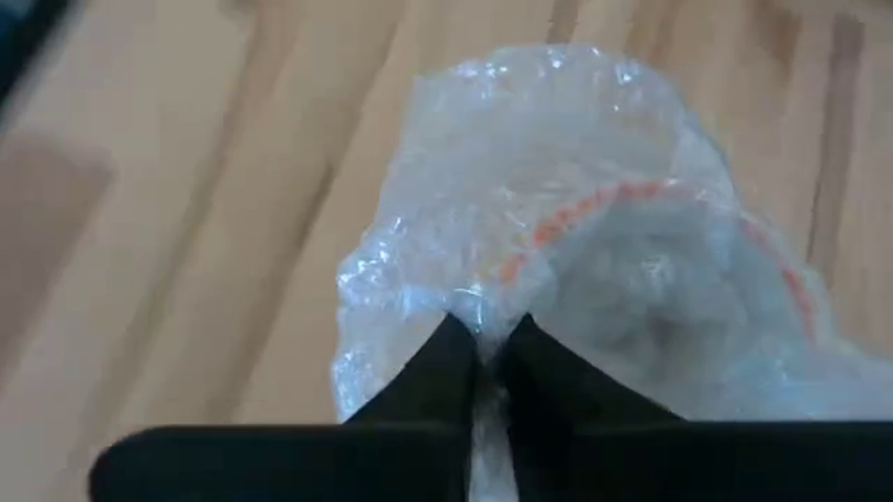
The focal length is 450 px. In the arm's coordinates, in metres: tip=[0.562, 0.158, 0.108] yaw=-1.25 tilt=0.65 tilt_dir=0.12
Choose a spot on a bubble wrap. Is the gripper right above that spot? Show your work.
Bubble wrap: pixel (643, 274)
Spot straight below the gripper: (435, 353)
Gap right in the image ≈ 0.042 m
Gap up in the image ≈ 0.016 m
Image right, in the arm's axes = (cos(yaw), sin(yaw)) = (cos(-1.25), sin(-1.25)) = (0.315, -0.949)
Image up, in the arm's axes = (-sin(yaw), cos(yaw)) = (0.949, 0.315)
Move = gap right × image right + gap up × image up = 0.042 × (0.315, -0.949) + 0.016 × (0.949, 0.315) = (0.028, -0.035) m
Target = tip + move = (0.562, 0.158) + (0.028, -0.035) = (0.590, 0.123) m
Length of the move = √(0.028² + (-0.035)²) = 0.045 m
Lined up (within 0.02 m)? 0.045 ≥ 0.02, so no
